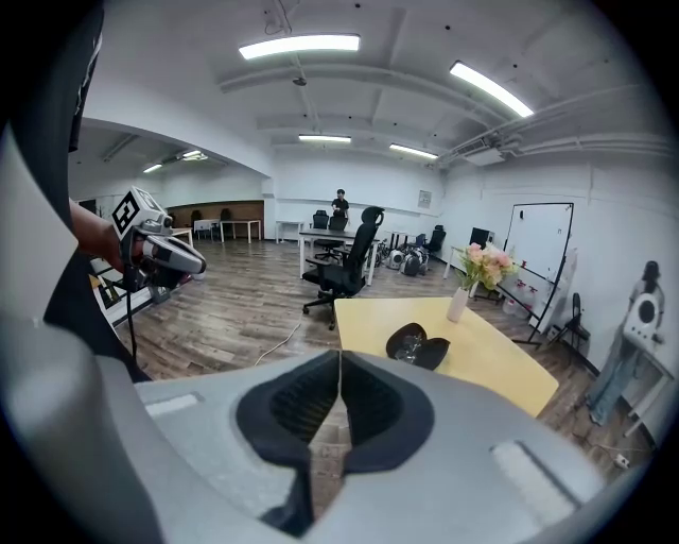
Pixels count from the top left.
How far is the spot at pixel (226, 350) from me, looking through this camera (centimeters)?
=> The depth is 110cm.
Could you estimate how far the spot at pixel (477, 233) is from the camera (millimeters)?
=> It's about 2783mm away.
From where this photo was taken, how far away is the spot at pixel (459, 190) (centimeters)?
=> 396cm or so.
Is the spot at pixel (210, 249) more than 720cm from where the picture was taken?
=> no
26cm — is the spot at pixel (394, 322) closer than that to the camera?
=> no
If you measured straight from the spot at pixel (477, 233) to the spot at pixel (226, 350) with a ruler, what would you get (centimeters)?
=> About 451cm, straight-line.
